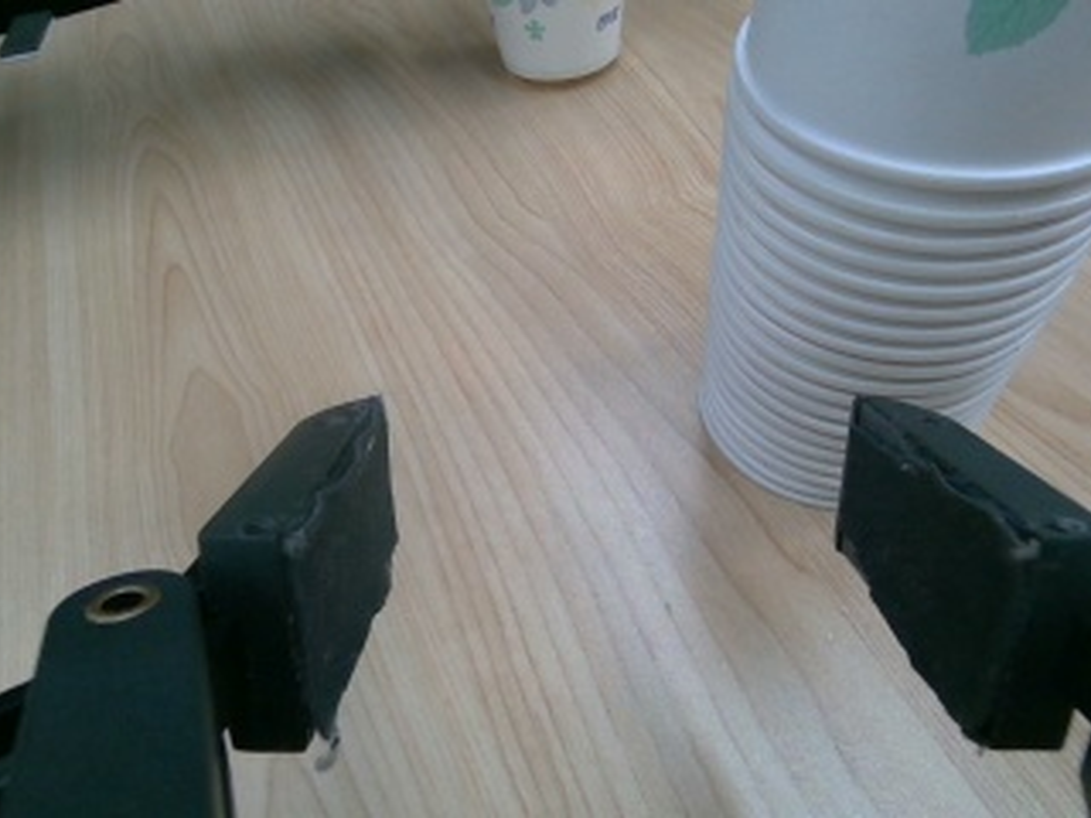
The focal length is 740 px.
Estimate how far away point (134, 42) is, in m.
0.39
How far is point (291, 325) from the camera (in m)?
0.25
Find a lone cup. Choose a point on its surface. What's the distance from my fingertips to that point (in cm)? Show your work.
Where the fingertips would meet: pixel (616, 452), depth ≈ 11.2 cm
Lone cup: pixel (557, 39), depth ≈ 29.9 cm
Ahead = object depth − fingertip depth = 29.9 − 11.2 = 18.7 cm
Right of the fingertips ≈ -0.9 cm
Down from the fingertips ≈ -15.6 cm
Distance = √(ahead² + right² + down²) = √(18.7² + (-0.9)² + (-15.6)²) = 24.4 cm
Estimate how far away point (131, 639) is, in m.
0.06
